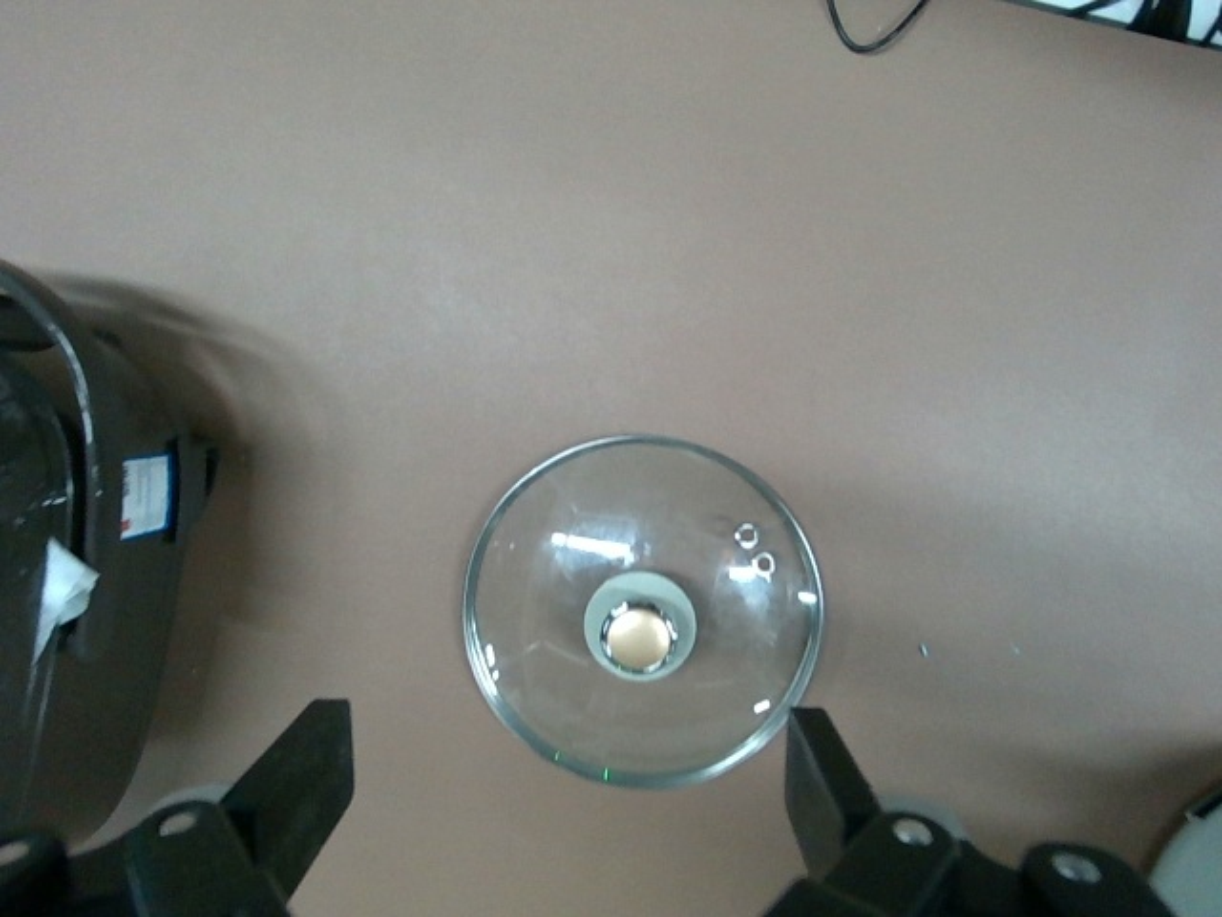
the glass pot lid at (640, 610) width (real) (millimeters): 243
